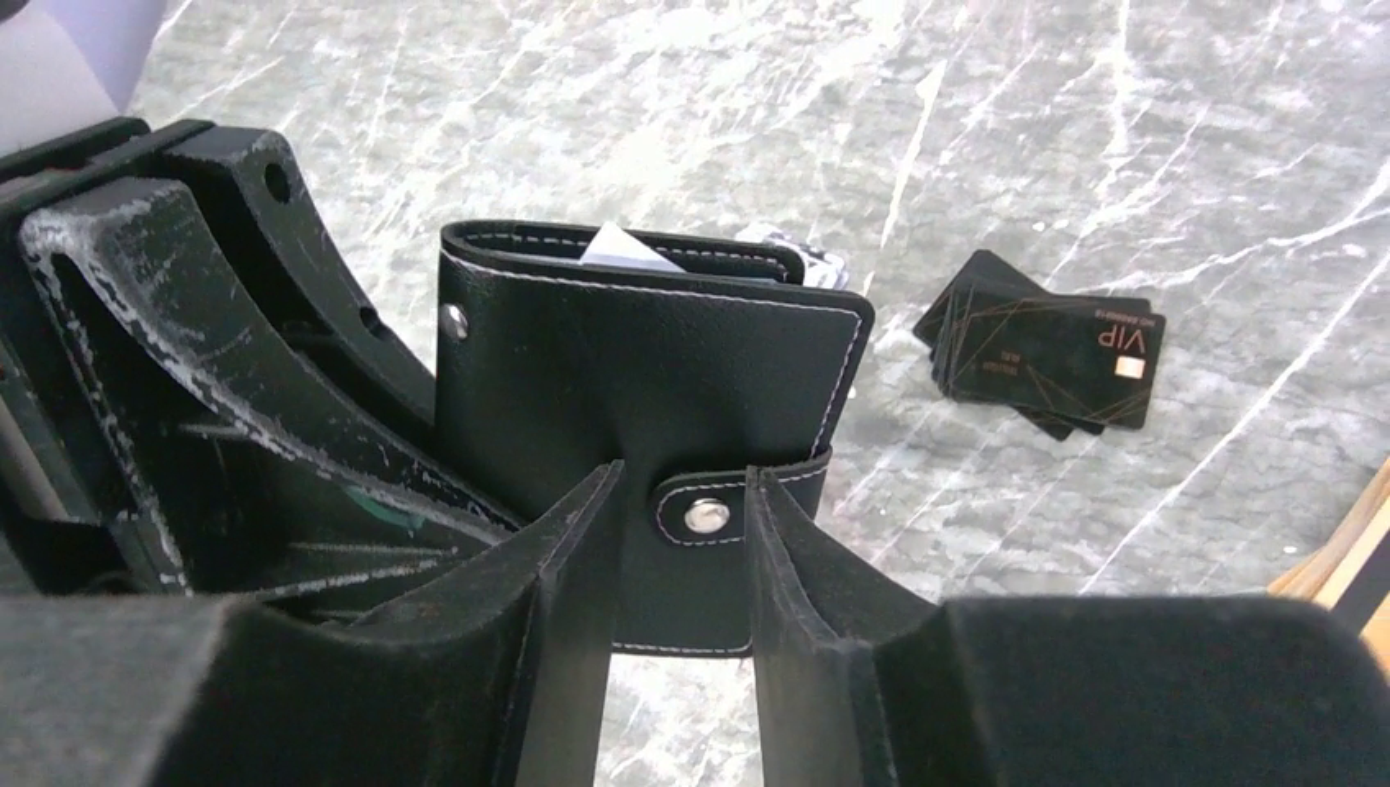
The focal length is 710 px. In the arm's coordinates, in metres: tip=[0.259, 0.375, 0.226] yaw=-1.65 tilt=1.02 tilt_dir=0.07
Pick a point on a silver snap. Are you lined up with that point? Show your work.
Silver snap: pixel (707, 515)
Spot straight below the gripper: (683, 479)
Error right in the image ≈ 0.003 m
Error up in the image ≈ -0.008 m
Image right, in the arm's axes = (cos(yaw), sin(yaw)) = (cos(-1.65), sin(-1.65)) = (-0.079, -0.997)
Image up, in the arm's axes = (-sin(yaw), cos(yaw)) = (0.997, -0.079)
Move = error right × image right + error up × image up = 0.003 × (-0.079, -0.997) + (-0.008) × (0.997, -0.079) = (-0.008, -0.002) m
Goal = tip + move = (0.259, 0.375) + (-0.008, -0.002) = (0.251, 0.373) m
Distance to move = √((-0.008)² + (-0.002)²) = 0.008 m
Lined up (within 0.02 m)? 0.008 < 0.02, so yes
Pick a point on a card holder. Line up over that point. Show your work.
Card holder: pixel (677, 373)
Spot straight below the gripper: (683, 479)
Error right in the image ≈ 0.002 m
Error up in the image ≈ 0.020 m
Image right, in the arm's axes = (cos(yaw), sin(yaw)) = (cos(-1.65), sin(-1.65)) = (-0.079, -0.997)
Image up, in the arm's axes = (-sin(yaw), cos(yaw)) = (0.997, -0.079)
Move = error right × image right + error up × image up = 0.002 × (-0.079, -0.997) + 0.020 × (0.997, -0.079) = (0.020, -0.004) m
Goal = tip + move = (0.259, 0.375) + (0.020, -0.004) = (0.279, 0.371) m
Distance to move = √(0.020² + (-0.004)²) = 0.02040 m
Lined up to begin with (within 0.02 m)? 0.02040 ≥ 0.02, so no
